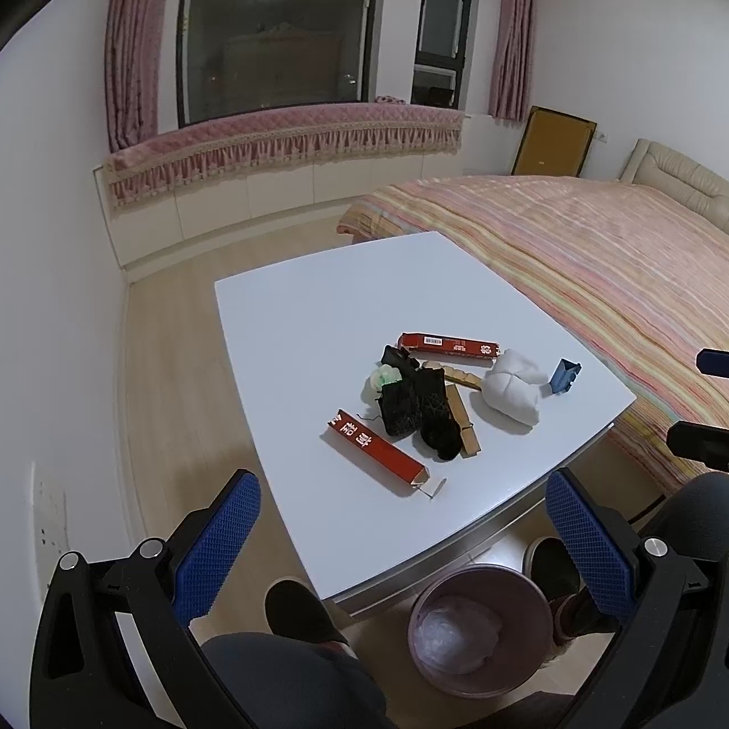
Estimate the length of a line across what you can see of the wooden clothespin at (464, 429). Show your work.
Real size ≈ 5.9 cm
Endpoints: (453, 385), (472, 456)
Apparent size = sqrt((472 - 453)^2 + (456 - 385)^2) = 73 px
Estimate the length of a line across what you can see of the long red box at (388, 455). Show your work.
Real size ≈ 8.1 cm
Endpoints: (333, 418), (426, 482)
Apparent size = sqrt((426 - 333)^2 + (482 - 418)^2) = 113 px
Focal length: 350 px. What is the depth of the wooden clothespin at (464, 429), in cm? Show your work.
Distance from the camera = focal length * real size / apparent size = 350 * 5.9 / 73 = 28.3 cm
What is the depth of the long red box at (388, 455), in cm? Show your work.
Distance from the camera = focal length * real size / apparent size = 350 * 8.1 / 113 = 25.1 cm
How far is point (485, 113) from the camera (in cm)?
232.9
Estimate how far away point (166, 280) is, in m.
1.259
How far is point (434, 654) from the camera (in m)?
0.483
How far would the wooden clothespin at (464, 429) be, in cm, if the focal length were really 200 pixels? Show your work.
Distance from the camera = focal length * real size / apparent size = 200 * 5.9 / 73 = 16.2 cm
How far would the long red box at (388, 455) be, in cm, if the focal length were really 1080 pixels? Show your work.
Distance from the camera = focal length * real size / apparent size = 1080 * 8.1 / 113 = 77.4 cm
